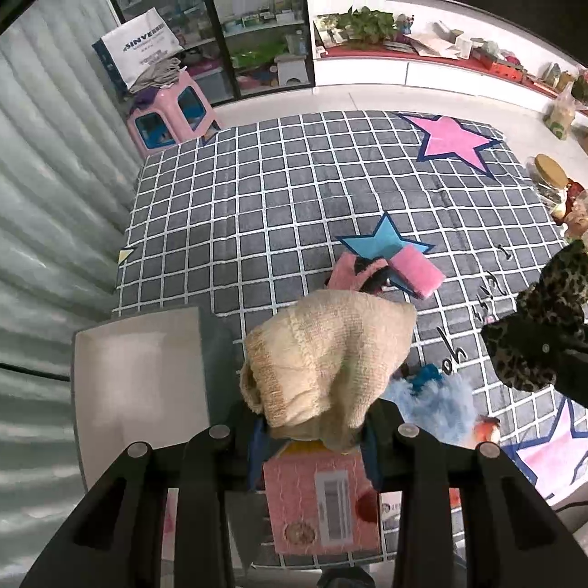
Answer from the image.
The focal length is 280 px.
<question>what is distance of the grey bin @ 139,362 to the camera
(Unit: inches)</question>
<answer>About 9.6 inches.</answer>
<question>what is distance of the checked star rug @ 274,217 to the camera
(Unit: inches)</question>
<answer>About 15.2 inches.</answer>
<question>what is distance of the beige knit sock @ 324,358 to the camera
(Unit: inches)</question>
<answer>About 3.5 inches.</answer>
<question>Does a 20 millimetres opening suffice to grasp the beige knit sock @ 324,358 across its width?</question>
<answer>no</answer>
